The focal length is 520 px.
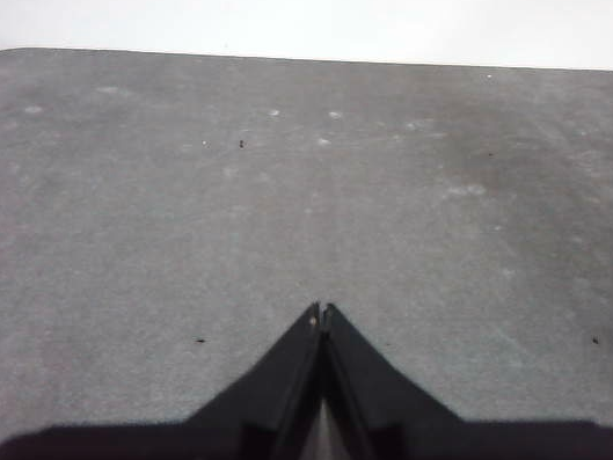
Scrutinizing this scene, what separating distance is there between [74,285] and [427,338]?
206mm

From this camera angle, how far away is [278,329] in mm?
293

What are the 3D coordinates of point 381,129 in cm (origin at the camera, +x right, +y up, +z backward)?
(7.6, 10.2, -52.5)

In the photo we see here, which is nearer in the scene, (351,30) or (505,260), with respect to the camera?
(505,260)

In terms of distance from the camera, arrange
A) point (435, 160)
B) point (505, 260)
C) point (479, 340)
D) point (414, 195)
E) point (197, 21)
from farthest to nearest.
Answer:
point (197, 21), point (435, 160), point (414, 195), point (505, 260), point (479, 340)

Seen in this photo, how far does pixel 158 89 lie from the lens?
586 millimetres

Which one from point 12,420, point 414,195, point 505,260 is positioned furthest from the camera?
point 414,195

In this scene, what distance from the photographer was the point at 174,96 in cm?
57.2

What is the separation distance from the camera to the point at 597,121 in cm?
56.8

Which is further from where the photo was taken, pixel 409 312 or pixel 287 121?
pixel 287 121

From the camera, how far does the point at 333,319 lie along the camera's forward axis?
4.74 inches

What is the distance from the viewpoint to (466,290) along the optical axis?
0.327 m

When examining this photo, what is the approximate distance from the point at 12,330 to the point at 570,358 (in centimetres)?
29.9

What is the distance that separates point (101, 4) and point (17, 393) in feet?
1.817

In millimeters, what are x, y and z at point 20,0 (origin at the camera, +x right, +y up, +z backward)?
(-353, 284, -654)

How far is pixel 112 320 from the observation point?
295 millimetres

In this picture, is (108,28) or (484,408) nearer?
(484,408)

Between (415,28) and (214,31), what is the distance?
262 millimetres

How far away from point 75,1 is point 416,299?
1.925 ft

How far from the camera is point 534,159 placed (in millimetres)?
484

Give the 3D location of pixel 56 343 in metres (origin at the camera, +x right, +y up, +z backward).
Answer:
(-0.130, -0.059, -0.280)

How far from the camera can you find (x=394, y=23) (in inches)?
26.72

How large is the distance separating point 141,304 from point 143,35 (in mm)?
491
